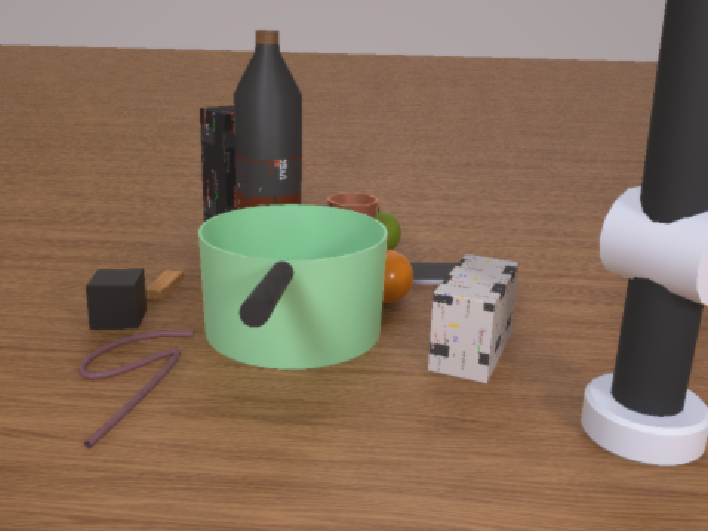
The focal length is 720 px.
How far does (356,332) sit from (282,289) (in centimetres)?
16.4

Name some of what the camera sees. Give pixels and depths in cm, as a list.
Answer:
- cube (116, 299): 77.7 cm
- block (163, 284): 88.3 cm
- bottle (267, 129): 89.1 cm

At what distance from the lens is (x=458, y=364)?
0.71 metres

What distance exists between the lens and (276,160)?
907mm

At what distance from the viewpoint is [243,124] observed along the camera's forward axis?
898 millimetres

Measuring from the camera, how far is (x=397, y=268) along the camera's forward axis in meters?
0.85

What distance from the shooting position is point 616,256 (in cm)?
57.5

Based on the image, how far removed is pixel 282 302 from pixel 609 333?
14.93 inches

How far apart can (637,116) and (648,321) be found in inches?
82.50

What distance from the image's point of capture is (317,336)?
2.331 ft

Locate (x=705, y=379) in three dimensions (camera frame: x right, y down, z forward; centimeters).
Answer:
(34.6, 11.2, 72.8)

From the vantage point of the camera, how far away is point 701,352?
0.78 metres

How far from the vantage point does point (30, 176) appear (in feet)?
4.71

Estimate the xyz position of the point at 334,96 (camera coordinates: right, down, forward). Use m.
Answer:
(-0.077, -0.649, 2.760)
